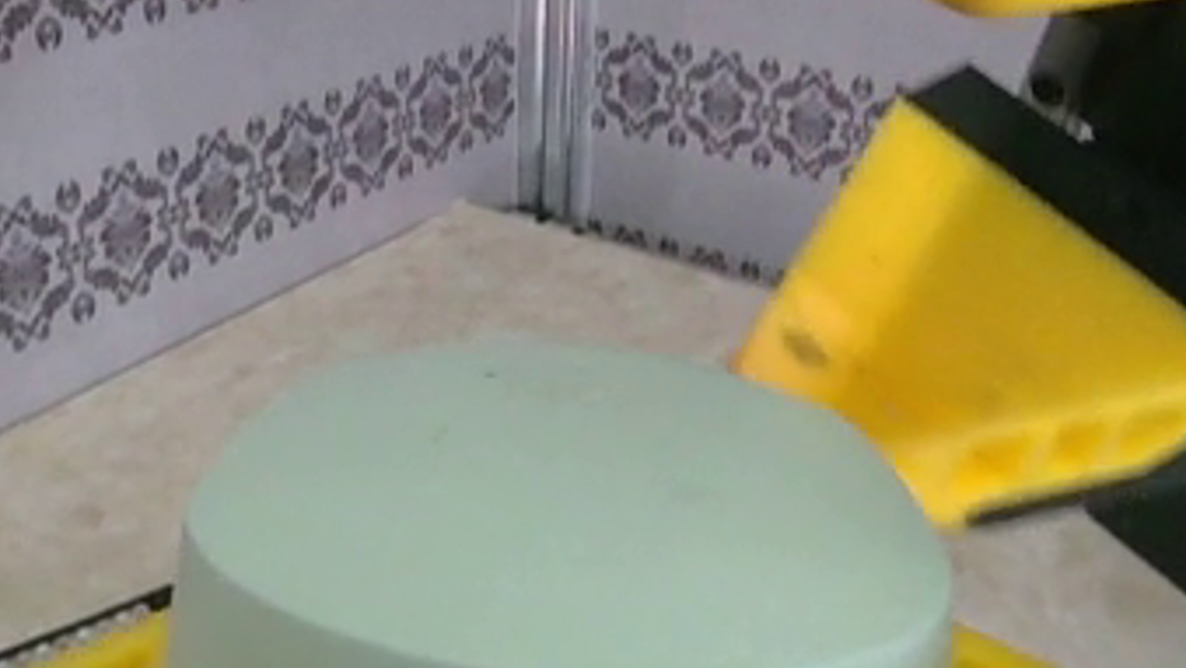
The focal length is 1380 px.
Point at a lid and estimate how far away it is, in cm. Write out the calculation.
Pixel: (533, 606)
Edges: (185, 568), (943, 652)
Apparent size = sqrt((943 - 185)^2 + (652 - 568)^2) = 763 px
Real size ≈ 3.4 cm
Depth = focal length * real size / apparent size = 1380 * 3.4 / 763 = 6.1 cm
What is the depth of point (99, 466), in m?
0.601
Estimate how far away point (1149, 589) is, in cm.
53.7
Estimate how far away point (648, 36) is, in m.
0.882
